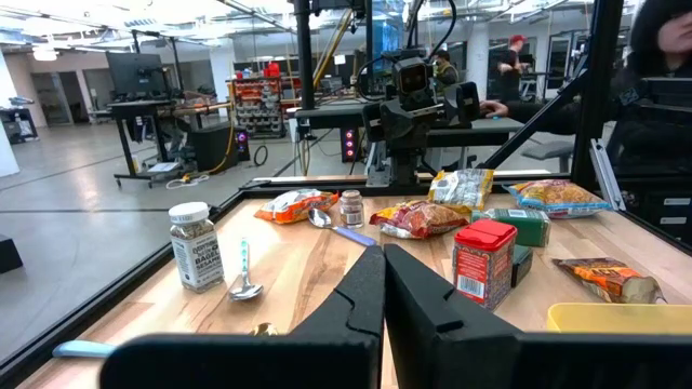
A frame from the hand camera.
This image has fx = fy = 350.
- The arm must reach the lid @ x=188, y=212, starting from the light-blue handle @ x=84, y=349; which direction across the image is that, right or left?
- right
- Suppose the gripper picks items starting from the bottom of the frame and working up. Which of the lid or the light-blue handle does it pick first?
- the light-blue handle
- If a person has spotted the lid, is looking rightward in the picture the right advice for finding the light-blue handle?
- no
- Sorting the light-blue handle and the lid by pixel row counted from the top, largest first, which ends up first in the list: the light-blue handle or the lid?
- the light-blue handle
